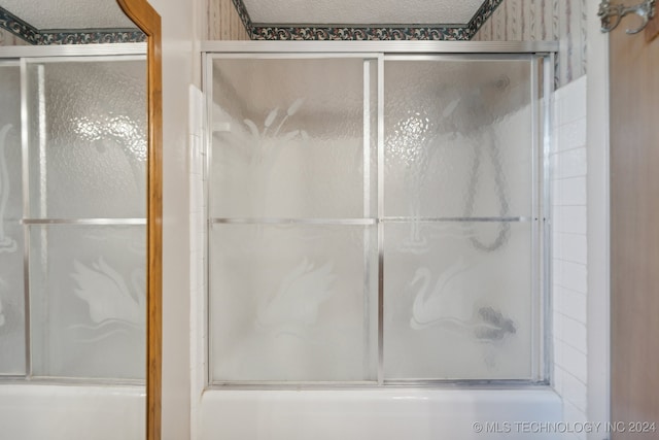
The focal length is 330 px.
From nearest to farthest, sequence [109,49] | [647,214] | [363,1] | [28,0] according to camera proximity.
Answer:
[28,0]
[109,49]
[647,214]
[363,1]

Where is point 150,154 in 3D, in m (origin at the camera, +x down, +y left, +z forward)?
(-0.18, 0.49, 0.90)

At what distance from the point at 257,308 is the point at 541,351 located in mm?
1172

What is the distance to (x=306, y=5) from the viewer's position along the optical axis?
6.20 feet

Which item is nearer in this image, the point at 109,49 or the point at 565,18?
the point at 109,49

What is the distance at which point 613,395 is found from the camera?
3.51 feet

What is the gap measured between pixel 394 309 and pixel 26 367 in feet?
3.70

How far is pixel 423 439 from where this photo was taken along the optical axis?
1.30 meters

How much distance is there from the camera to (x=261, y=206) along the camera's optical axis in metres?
1.35

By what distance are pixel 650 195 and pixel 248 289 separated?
4.43 ft

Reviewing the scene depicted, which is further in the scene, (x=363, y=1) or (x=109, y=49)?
(x=363, y=1)

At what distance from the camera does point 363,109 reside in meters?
1.34

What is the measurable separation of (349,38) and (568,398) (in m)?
2.21

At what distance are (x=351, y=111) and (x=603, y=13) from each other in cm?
84

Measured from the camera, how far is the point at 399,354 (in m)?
1.36

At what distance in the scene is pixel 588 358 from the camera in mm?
1161

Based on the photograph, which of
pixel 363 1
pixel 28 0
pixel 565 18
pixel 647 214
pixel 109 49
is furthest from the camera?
pixel 363 1

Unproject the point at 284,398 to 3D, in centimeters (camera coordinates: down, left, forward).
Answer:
(71, 18, 132)

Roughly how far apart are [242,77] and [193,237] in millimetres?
669

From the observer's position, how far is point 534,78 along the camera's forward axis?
1334mm

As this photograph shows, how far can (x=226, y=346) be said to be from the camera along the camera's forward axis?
1.36 m

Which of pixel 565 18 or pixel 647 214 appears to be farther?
pixel 565 18

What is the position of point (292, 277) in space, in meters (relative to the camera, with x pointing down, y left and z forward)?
(0.24, 0.15, 1.36)
